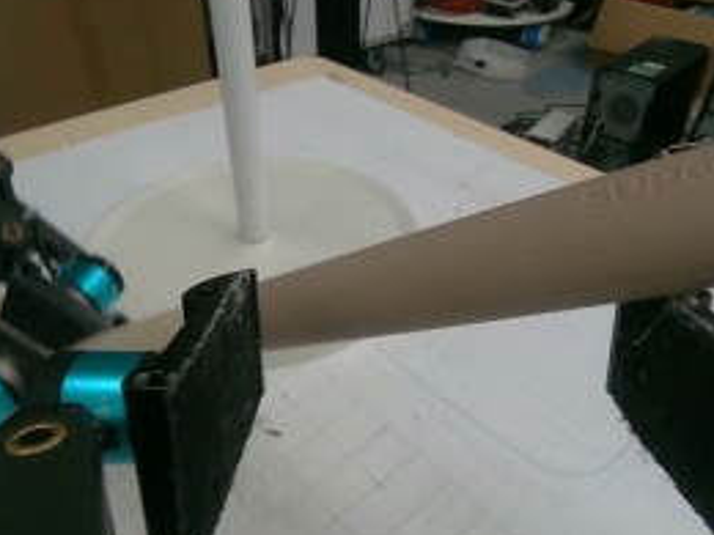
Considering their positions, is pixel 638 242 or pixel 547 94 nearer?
pixel 638 242

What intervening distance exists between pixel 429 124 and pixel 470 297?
466mm

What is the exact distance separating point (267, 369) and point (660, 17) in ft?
8.060

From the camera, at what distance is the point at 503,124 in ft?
6.850

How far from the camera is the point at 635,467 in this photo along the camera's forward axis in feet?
0.849

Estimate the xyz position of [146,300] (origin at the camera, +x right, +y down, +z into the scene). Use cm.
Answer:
(-11.6, 1.8, 33.2)

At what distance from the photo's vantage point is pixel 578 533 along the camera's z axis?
0.770 feet

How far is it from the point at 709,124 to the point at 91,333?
1.710 meters

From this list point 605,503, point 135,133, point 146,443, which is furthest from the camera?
point 135,133

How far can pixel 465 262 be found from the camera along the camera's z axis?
0.095 meters

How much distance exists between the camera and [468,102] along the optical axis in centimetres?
229.0

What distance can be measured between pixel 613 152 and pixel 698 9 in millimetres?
1194

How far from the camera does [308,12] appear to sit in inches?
54.20

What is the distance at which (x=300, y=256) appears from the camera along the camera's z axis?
365mm

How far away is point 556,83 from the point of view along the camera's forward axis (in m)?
2.442

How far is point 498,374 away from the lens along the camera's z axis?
30.4 centimetres

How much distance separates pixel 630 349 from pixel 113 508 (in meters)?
0.226

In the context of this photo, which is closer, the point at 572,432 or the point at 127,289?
the point at 572,432

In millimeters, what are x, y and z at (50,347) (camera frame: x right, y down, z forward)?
(-82, 22, 162)

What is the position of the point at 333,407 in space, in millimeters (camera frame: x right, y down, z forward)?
(-11, 68, 287)

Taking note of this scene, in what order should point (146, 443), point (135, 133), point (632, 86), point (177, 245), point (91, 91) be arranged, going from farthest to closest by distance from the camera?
point (91, 91) > point (632, 86) > point (135, 133) > point (177, 245) > point (146, 443)

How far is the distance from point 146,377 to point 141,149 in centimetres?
47.3

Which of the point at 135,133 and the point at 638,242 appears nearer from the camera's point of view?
the point at 638,242
